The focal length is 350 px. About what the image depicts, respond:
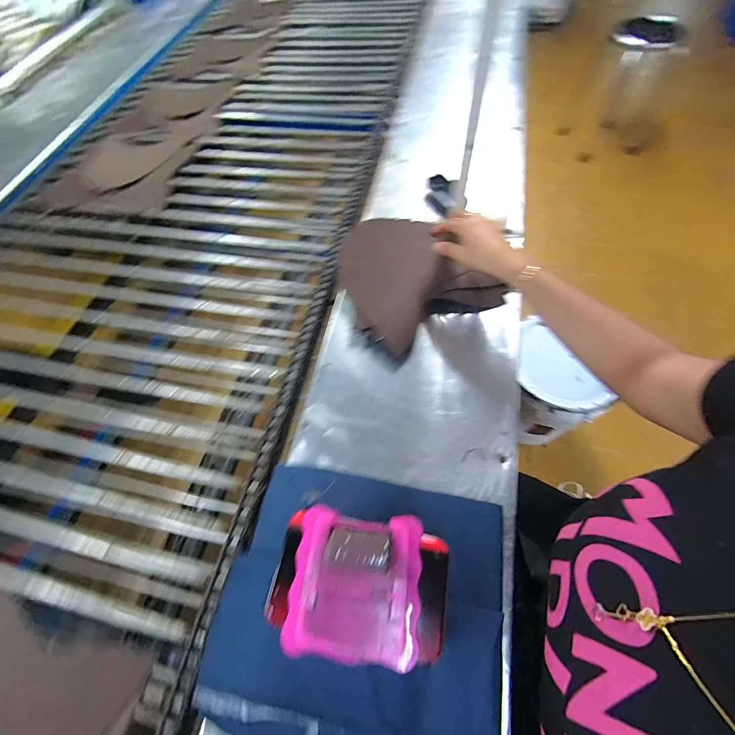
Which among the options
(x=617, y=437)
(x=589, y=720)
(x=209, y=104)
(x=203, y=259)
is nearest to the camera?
(x=589, y=720)

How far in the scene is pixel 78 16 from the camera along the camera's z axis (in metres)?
1.236

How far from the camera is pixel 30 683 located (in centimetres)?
39.5

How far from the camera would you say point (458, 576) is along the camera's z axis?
1.298ft

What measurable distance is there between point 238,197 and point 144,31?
3.845 feet

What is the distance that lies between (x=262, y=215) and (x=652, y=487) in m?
0.789

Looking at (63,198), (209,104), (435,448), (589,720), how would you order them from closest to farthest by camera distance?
(589,720)
(435,448)
(63,198)
(209,104)

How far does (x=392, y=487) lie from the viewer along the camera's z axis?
454mm

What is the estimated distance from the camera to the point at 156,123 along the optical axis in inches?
37.40

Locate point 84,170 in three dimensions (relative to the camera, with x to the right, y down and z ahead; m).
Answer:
(-0.701, -0.488, 0.871)

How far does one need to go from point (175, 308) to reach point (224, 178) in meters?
0.405

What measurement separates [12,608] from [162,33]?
1835mm

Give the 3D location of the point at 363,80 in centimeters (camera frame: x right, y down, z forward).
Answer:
(-1.0, -79.6, 97.6)

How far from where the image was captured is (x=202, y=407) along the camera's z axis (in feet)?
1.798

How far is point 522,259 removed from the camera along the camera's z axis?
0.445 m

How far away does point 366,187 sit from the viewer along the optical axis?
0.764 metres

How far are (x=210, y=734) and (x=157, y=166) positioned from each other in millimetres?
1085

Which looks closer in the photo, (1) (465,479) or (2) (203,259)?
(1) (465,479)

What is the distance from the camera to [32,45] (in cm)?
114.7

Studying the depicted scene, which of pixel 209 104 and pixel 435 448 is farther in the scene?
pixel 209 104

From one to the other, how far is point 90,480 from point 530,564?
60.8cm

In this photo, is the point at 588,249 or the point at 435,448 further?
the point at 588,249

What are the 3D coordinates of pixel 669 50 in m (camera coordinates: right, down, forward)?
(1.264, -1.330, 1.476)
